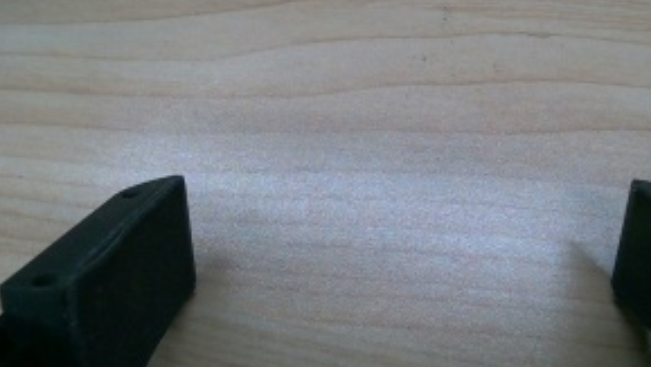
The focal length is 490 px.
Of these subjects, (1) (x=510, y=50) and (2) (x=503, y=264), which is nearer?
(2) (x=503, y=264)

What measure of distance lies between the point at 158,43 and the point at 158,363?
0.264ft

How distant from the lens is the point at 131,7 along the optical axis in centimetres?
13.8

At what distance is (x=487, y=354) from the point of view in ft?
0.304

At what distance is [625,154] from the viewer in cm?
10.9

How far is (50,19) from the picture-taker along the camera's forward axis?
0.450 ft

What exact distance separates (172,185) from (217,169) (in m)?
0.034

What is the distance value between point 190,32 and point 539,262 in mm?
104

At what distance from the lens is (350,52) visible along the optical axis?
127 mm

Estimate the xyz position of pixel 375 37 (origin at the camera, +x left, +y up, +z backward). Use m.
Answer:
(-0.013, 0.039, -0.128)

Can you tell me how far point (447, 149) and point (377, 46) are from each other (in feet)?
0.115

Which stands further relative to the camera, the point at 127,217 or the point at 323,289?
the point at 323,289

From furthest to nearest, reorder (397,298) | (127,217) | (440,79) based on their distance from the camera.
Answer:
(440,79), (397,298), (127,217)

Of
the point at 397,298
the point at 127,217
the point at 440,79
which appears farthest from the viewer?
the point at 440,79

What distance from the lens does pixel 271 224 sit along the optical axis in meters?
0.107

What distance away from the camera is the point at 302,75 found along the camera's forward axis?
12.4 cm

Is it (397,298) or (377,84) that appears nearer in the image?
(397,298)

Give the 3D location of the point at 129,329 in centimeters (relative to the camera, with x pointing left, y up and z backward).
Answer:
(2.6, -2.0, -6.8)

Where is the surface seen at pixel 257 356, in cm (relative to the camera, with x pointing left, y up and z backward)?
(1.3, -3.3, -9.5)

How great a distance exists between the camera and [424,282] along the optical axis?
99mm

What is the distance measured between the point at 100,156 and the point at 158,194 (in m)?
0.049

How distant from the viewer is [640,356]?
3.56 inches

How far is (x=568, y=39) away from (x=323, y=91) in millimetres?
67
